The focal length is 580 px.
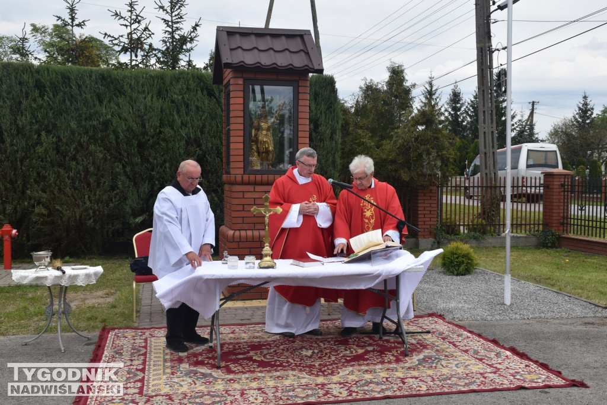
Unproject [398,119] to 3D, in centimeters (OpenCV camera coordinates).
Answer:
(274, -241, 1675)

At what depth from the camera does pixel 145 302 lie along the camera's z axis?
729cm

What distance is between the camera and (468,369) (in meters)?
4.68

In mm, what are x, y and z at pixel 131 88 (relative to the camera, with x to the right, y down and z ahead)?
(-3163, -2097, 10633)

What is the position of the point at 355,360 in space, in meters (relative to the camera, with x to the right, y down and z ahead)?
(0.45, 1.35, 4.95)

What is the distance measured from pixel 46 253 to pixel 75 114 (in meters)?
5.42

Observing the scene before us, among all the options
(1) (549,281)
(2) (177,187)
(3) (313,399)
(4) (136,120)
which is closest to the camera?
(3) (313,399)

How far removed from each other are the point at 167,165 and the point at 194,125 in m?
0.90

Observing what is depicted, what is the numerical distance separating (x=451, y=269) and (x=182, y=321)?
17.5 ft

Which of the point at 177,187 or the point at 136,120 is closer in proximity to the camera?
the point at 177,187

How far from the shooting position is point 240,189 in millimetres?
7211

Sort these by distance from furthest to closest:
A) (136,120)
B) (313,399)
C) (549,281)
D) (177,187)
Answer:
(136,120) → (549,281) → (177,187) → (313,399)

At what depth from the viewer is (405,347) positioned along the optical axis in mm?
5121

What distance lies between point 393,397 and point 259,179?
376 cm

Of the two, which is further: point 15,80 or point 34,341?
point 15,80

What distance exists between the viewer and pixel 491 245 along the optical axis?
12.8m

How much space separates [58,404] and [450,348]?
3.28 meters

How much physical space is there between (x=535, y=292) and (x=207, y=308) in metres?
4.96

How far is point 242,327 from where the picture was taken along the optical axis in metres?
5.99

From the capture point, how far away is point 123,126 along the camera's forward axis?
34.1 feet

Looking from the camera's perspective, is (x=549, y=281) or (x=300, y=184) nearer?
(x=300, y=184)

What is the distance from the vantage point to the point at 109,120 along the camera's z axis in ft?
34.3

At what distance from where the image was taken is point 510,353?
5.12 metres
